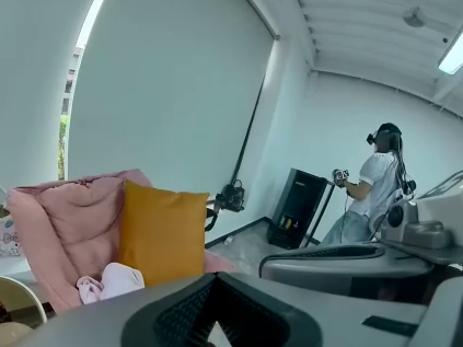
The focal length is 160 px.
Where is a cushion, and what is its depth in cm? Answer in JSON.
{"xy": [163, 236], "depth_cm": 62.4}
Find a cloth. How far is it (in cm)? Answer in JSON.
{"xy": [113, 282], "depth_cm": 44.3}
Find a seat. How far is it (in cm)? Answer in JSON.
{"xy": [61, 226], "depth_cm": 45.5}
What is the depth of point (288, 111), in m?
1.844
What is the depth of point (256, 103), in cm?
168.0
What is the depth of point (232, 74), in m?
1.246
